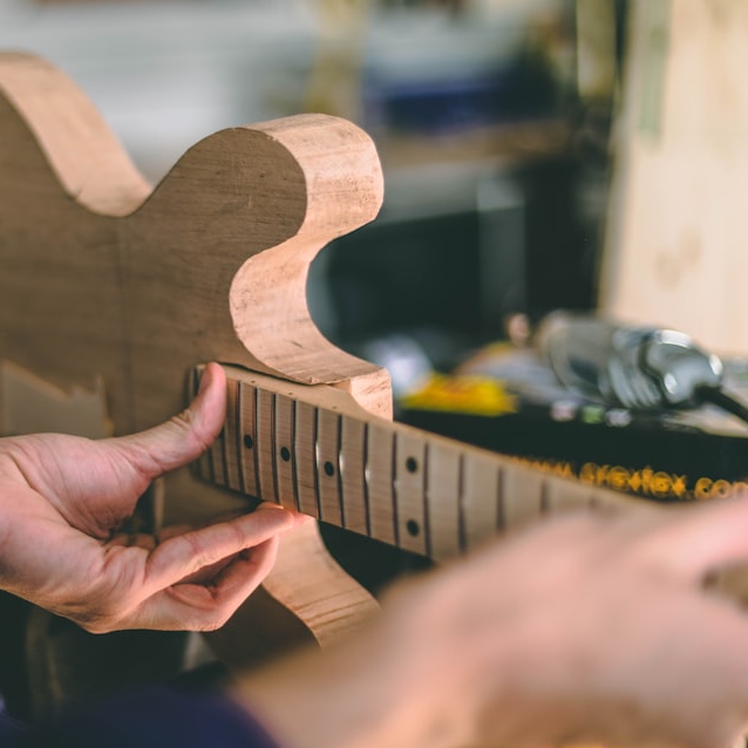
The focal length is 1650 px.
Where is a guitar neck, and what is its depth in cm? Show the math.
Position in the image: (379, 471)
Opposite edges: (221, 433), (639, 503)
Apparent span = sqrt((639 - 221)**2 + (503 - 433)**2) = 424 px
True span ~ 22.5 cm
Depth = focal length * true span / apparent span = 1650 * 22.5 / 424 = 87.6 cm
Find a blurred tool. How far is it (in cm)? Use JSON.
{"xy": [640, 368], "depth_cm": 111.7}
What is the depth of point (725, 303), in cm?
152.0
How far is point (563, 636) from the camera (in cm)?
77.4
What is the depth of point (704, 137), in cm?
153.3
